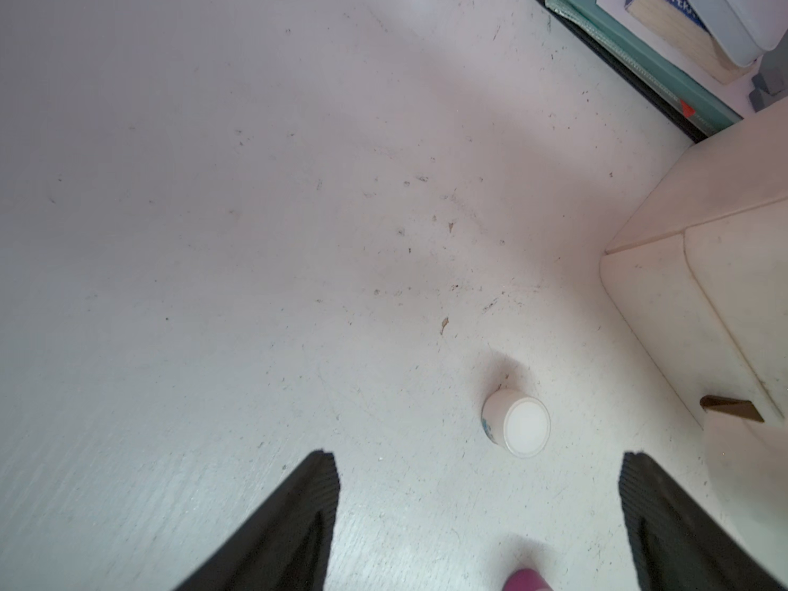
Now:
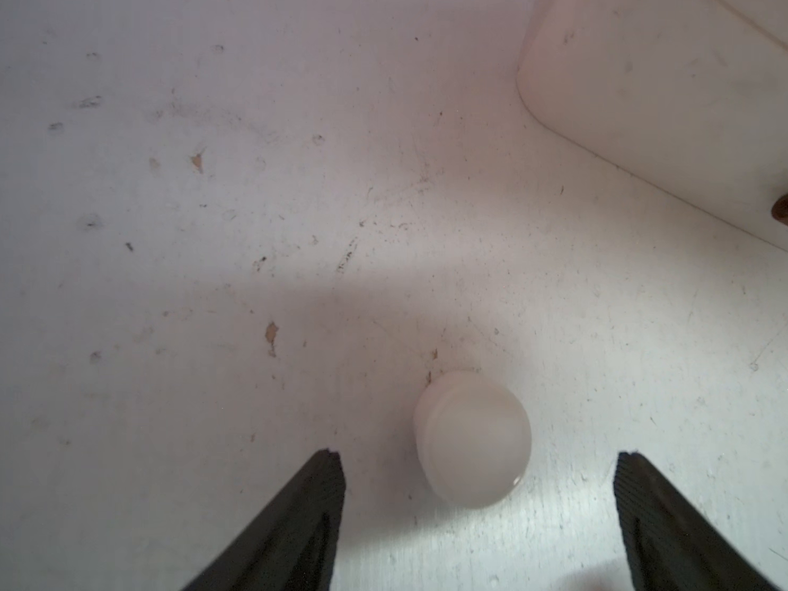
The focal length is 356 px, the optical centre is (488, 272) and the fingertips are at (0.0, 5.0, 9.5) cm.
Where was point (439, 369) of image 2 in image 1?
[505, 385]
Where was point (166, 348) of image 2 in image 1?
[402, 304]
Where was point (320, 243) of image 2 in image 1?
[482, 292]
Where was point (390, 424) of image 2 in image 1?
[473, 398]
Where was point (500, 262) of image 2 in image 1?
[555, 347]
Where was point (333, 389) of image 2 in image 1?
[457, 365]
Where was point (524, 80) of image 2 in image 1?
[605, 263]
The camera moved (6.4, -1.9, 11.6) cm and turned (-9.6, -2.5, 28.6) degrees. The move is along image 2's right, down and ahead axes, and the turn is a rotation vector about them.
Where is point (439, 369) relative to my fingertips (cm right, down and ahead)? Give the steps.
Same point in image 1: (505, 385)
Lens distortion: small
Without the rotation = (505, 385) rotated by (9.6, 2.5, -28.6) degrees = (555, 300)
Parallax in x = 555 − 439 = 116 px
Pixels from centre = 555 − 488 = 67 px
Depth = (focal length × move right − pixels from centre × move ahead) ÷ parallax = (356 × 6.4 − 67 × 11.6) ÷ 116 = (2278.4 − 777.2) ÷ 116 = 1501.2 ÷ 116 = 12.9 cm
Right of the camera ≈ -1.8 cm
Down from the camera ≈ 3.3 cm
Offset = (right, down, depth) − fingertips = (-1.8, 3.3, 12.9) − (0.0, 5.0, 9.5) = (-1.8, -1.7, 3.4) cm
Between the fingers? no
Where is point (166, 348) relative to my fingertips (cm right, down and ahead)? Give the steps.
Same point in image 1: (402, 304)
Lens distortion: small
Without the rotation = (402, 304) rotated by (9.6, 2.5, -28.6) degrees = (429, 279)
Parallax in x = 429 − 166 = 263 px
Pixels from centre = 429 − 488 = -59 px
Depth = (focal length × move right − pixels from centre × move ahead) ÷ parallax = (356 × 6.4 − (-59) × 11.6) ÷ 263 = (2278.4 − (-684.4)) ÷ 263 = 2962.8 ÷ 263 = 11.3 cm
Right of the camera = (x − centre x) × depth ÷ focal length = (166 − 488) × 11.3 ÷ 356 = -10.2 cm
Down from the camera = (y − centre y) × depth ÷ focal length = (348 − 272) × 11.3 ÷ 356 = 2.4 cm
Offset = (right, down, depth) − fingertips = (-10.2, 2.4, 11.3) − (0.0, 5.0, 9.5) = (-10.2, -2.6, 1.8) cm
Between the fingers? no
